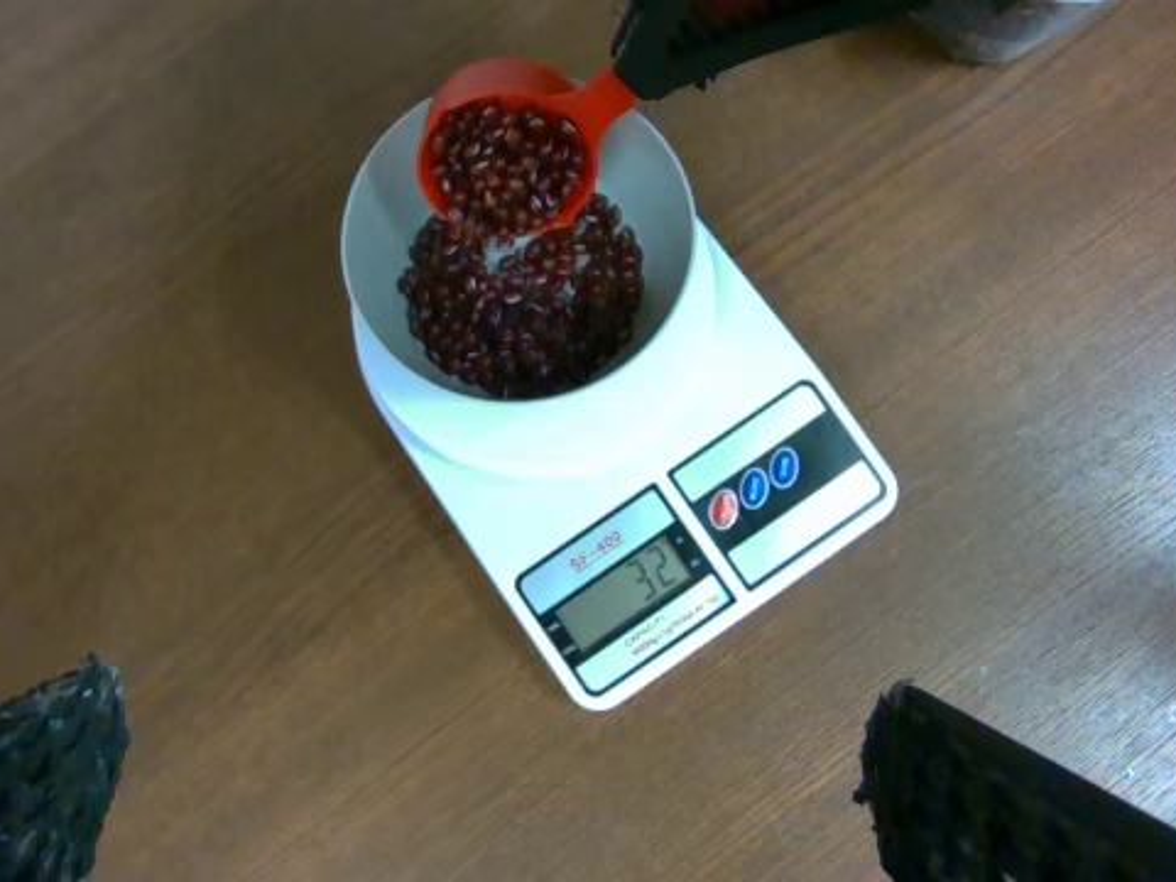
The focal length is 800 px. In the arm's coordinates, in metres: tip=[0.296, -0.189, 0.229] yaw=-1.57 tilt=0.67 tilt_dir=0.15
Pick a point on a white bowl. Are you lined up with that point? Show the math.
White bowl: pixel (569, 432)
Spot straight below the gripper: (568, 646)
Error right in the image ≈ 0.001 m
Error up in the image ≈ 0.080 m
Image right, in the arm's axes = (cos(yaw), sin(yaw)) = (cos(-1.57), sin(-1.57)) = (0.001, -1.000)
Image up, in the arm's axes = (-sin(yaw), cos(yaw)) = (1.000, 0.001)
Move = error right × image right + error up × image up = 0.001 × (0.001, -1.000) + 0.080 × (1.000, 0.001) = (0.080, -0.001) m
Goal = tip + move = (0.296, -0.189) + (0.080, -0.001) = (0.376, -0.190) m
Distance to move = √(0.080² + (-0.001)²) = 0.080 m
Lined up (within 0.02 m)? 0.080 ≥ 0.02, so no
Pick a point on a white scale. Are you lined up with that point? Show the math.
White scale: pixel (635, 554)
Spot straight below the gripper: (568, 646)
Error right in the image ≈ 0.026 m
Error up in the image ≈ 0.035 m
Image right, in the arm's axes = (cos(yaw), sin(yaw)) = (cos(-1.57), sin(-1.57)) = (0.001, -1.000)
Image up, in the arm's axes = (-sin(yaw), cos(yaw)) = (1.000, 0.001)
Move = error right × image right + error up × image up = 0.026 × (0.001, -1.000) + 0.035 × (1.000, 0.001) = (0.035, -0.026) m
Goal = tip + move = (0.296, -0.189) + (0.035, -0.026) = (0.331, -0.215) m
Distance to move = √(0.035² + (-0.026)²) = 0.044 m
Lined up (within 0.02 m)? 0.044 ≥ 0.02, so no
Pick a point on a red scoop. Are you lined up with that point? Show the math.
Red scoop: pixel (515, 82)
Spot straight below the gripper: (568, 646)
Error right in the image ≈ -0.012 m
Error up in the image ≈ 0.167 m
Image right, in the arm's axes = (cos(yaw), sin(yaw)) = (cos(-1.57), sin(-1.57)) = (0.001, -1.000)
Image up, in the arm's axes = (-sin(yaw), cos(yaw)) = (1.000, 0.001)
Move = error right × image right + error up × image up = -0.012 × (0.001, -1.000) + 0.167 × (1.000, 0.001) = (0.167, 0.012) m
Goal = tip + move = (0.296, -0.189) + (0.167, 0.012) = (0.463, -0.177) m
Distance to move = √(0.167² + 0.012²) = 0.167 m
Lined up (within 0.02 m)? 0.167 ≥ 0.02, so no
